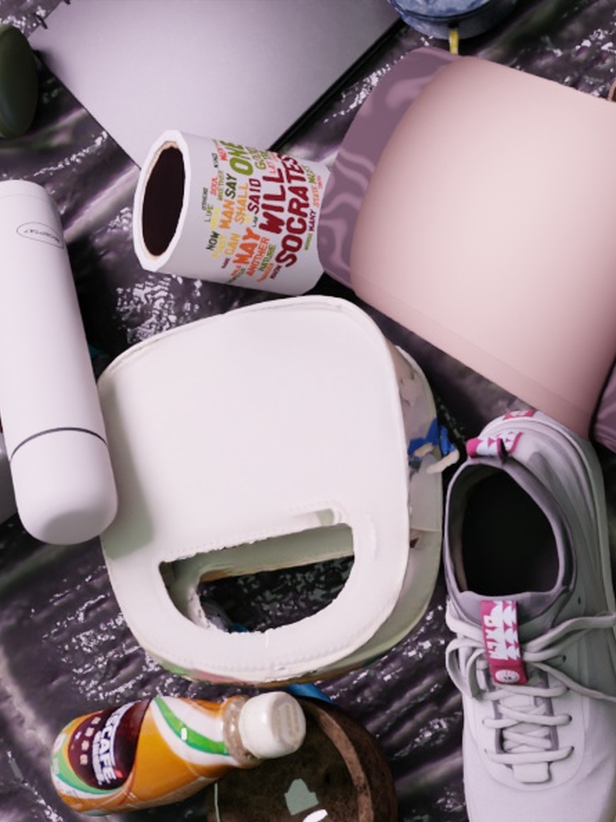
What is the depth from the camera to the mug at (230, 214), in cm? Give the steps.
Opposite edges: (133, 196), (316, 230)
True size across the view ≈ 10.4 cm
Size in pixels = √((316 - 133)² + (230 - 196)²) = 186 px
Focal length ≈ 1270 px
Distance from the camera = focal length × true size / size in pixels = 1270 × 10.4 / 186 = 71.0 cm
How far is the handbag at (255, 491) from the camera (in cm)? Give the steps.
Opposite edges: (278, 299), (275, 684)
True size across the view ≈ 21.0 cm
Size in pixels = √((278 - 275)² + (684 - 299)²) = 385 px
Distance from the camera = focal length × true size / size in pixels = 1270 × 21.0 / 385 = 69.3 cm
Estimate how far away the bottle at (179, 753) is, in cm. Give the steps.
Opposite edges: (51, 772), (307, 724)
True size across the view ≈ 14.3 cm
Size in pixels = √((307 - 51)² + (772 - 724)²) = 260 px
Distance from the camera = focal length × true size / size in pixels = 1270 × 14.3 / 260 = 69.8 cm
